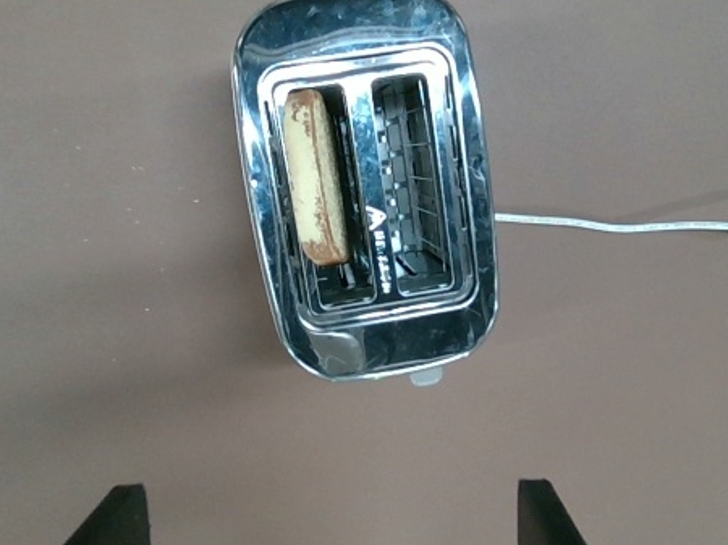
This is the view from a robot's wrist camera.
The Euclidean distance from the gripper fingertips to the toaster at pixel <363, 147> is 267mm.
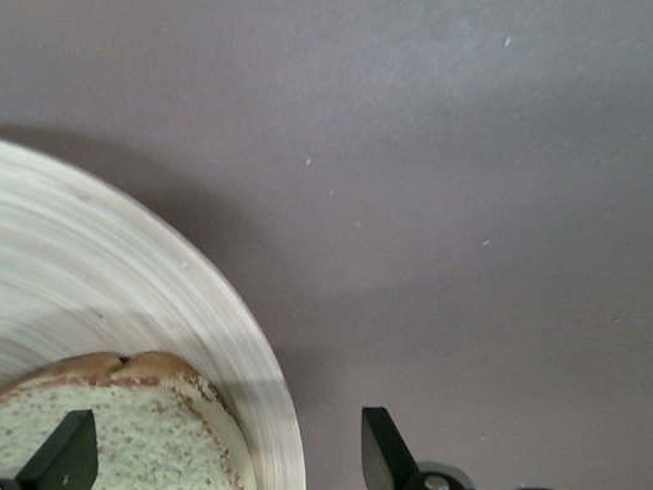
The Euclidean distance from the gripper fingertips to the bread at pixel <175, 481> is 49mm.
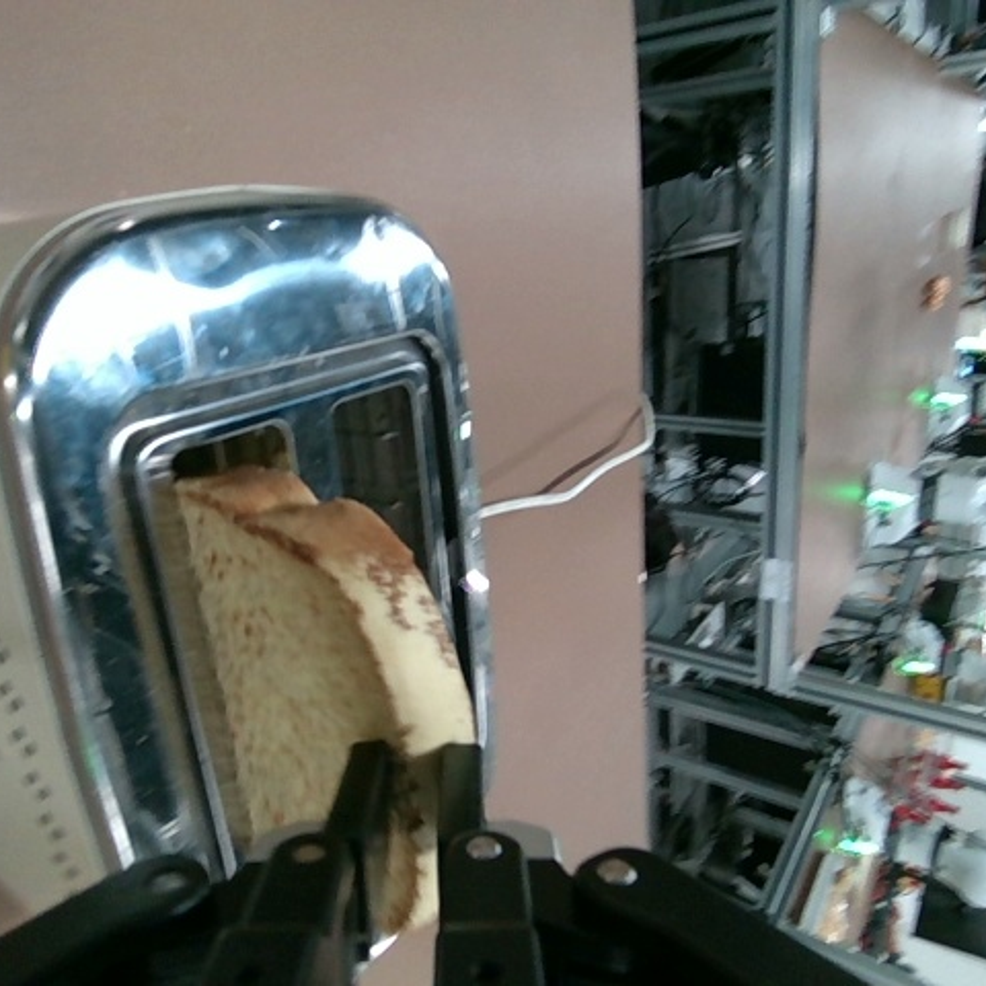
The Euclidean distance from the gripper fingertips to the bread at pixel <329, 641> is 35mm.
